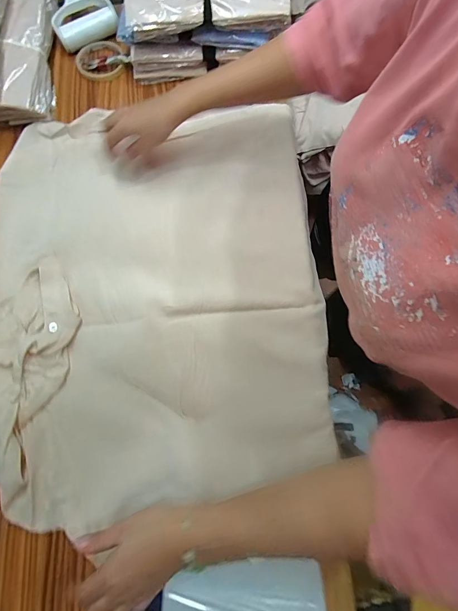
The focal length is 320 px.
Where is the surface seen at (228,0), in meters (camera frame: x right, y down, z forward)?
(-0.001, -0.474, 0.415)

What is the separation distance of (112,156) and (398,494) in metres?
0.523

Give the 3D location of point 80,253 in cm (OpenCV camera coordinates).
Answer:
(-23.5, -8.8, 48.9)

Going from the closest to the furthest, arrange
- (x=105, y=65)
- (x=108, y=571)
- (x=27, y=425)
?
(x=108, y=571), (x=27, y=425), (x=105, y=65)

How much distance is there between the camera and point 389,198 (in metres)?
0.248

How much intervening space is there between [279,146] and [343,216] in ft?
0.912

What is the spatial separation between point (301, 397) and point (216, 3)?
0.603 meters

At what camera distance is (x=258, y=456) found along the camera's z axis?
1.538ft

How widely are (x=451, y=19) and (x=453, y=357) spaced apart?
0.203m

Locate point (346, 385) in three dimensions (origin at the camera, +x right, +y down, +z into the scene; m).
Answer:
(0.453, 0.288, 1.345)

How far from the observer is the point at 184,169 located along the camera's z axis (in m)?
0.503

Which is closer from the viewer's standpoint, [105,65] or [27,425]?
[27,425]

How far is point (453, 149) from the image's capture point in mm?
186

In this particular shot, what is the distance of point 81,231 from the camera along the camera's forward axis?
49.3cm

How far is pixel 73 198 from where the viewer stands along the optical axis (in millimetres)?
500

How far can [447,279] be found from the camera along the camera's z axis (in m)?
0.206

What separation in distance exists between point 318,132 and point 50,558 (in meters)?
0.952

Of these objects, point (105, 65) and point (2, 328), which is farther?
point (105, 65)

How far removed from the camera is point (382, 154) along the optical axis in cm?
23.5

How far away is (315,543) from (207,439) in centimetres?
17.3

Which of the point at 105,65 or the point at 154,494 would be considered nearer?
the point at 154,494

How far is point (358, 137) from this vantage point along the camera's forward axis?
0.817 feet

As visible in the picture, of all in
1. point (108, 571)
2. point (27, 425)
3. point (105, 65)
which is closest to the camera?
point (108, 571)
